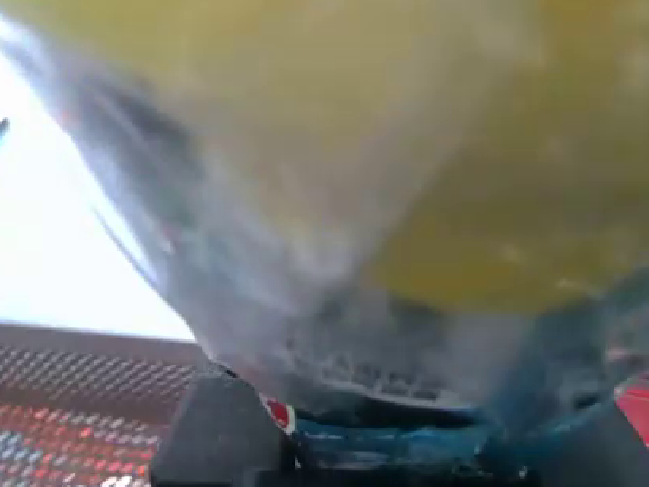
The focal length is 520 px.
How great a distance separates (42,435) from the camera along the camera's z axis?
0.417m

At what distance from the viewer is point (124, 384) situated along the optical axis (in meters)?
0.402

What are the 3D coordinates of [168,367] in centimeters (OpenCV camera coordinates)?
(-11.5, 9.2, 38.9)

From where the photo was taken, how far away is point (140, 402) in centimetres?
40.9

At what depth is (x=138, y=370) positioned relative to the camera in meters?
0.393

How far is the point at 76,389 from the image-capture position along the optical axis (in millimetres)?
410

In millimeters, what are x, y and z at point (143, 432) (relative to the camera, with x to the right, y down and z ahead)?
(-143, 149, 415)

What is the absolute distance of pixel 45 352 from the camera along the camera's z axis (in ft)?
1.294

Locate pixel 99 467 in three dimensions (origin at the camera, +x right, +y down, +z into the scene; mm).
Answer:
(-172, 171, 401)

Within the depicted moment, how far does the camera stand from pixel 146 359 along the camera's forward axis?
0.388m

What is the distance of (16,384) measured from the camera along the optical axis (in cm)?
41.6

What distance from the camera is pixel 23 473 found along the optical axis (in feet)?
1.315
